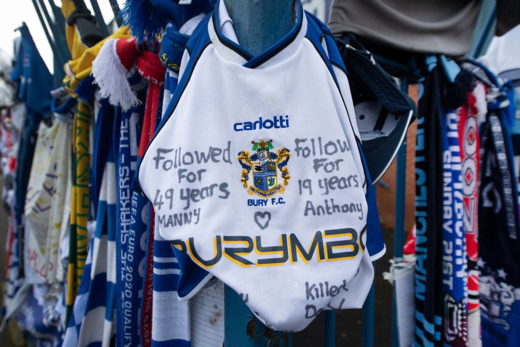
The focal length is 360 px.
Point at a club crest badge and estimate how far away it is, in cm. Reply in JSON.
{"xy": [264, 169], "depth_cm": 51.3}
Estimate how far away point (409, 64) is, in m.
0.88
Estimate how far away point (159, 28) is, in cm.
66.0
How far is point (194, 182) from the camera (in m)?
0.51
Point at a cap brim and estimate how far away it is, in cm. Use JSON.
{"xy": [385, 148], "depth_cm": 61.9}
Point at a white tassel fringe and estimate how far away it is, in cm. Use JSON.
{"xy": [112, 77], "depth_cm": 70.5}
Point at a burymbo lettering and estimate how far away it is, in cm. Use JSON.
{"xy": [279, 251], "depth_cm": 48.9}
